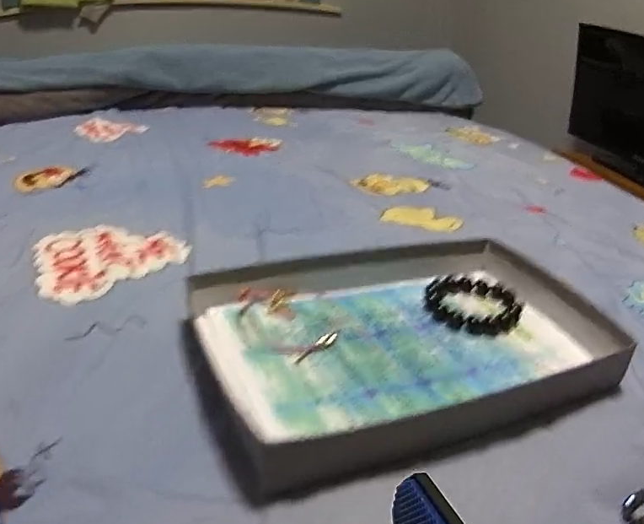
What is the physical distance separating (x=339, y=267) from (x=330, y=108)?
0.966 meters

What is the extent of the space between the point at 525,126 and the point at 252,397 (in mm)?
2187

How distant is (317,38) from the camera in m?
2.422

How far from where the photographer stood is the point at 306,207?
625 millimetres

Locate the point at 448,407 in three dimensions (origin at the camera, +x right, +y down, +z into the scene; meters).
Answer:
(0.067, 0.071, 0.256)

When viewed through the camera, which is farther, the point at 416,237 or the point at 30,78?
the point at 30,78

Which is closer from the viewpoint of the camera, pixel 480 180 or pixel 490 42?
pixel 480 180

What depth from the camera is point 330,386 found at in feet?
1.049

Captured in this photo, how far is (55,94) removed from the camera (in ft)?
3.421

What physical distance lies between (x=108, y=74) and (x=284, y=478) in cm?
113.0

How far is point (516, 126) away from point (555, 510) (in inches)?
87.87

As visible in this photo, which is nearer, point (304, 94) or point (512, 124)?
point (304, 94)

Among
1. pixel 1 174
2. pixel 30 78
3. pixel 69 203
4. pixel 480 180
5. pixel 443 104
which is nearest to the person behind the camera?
pixel 69 203

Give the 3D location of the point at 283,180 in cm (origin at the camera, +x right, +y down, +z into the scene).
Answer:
(-5.1, -11.3, 72.0)

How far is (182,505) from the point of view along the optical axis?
0.728ft

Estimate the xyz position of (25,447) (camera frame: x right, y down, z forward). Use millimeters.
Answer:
(-163, 102, 241)

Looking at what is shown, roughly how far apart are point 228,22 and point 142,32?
15.54 inches

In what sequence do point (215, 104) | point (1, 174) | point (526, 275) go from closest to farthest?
point (526, 275) → point (1, 174) → point (215, 104)

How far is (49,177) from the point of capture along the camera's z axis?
67.4 centimetres

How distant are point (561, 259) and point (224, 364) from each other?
429 millimetres

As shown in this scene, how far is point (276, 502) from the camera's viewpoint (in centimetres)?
23.1

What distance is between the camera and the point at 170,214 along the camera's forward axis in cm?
56.9

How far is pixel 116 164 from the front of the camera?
74.4 centimetres
